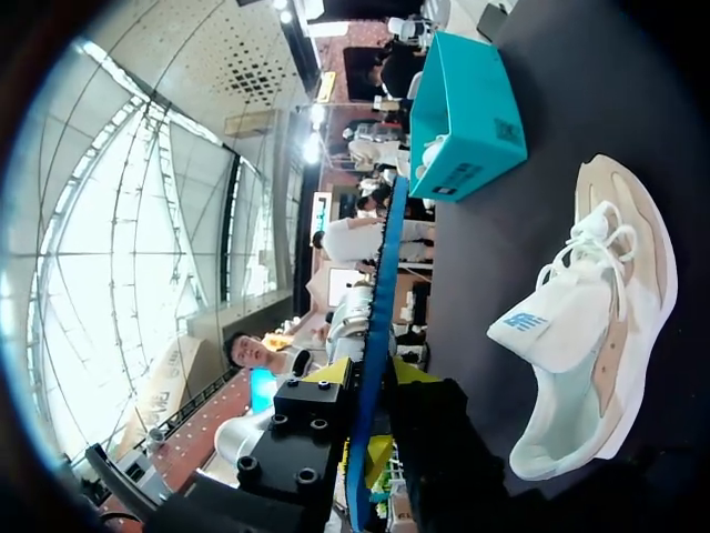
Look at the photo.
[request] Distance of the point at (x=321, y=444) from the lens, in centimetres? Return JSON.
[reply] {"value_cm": 5.5}
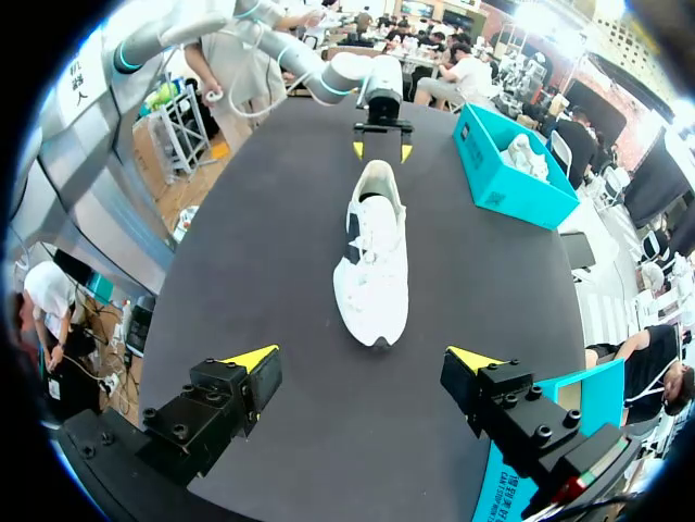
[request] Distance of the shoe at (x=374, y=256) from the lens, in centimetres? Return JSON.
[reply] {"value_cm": 30.9}
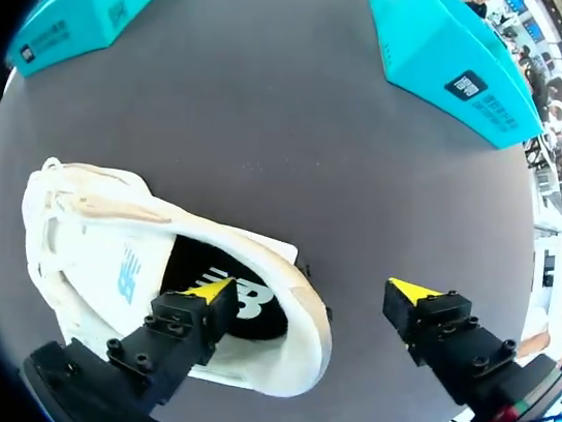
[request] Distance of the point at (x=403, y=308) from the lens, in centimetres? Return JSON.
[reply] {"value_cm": 8.1}
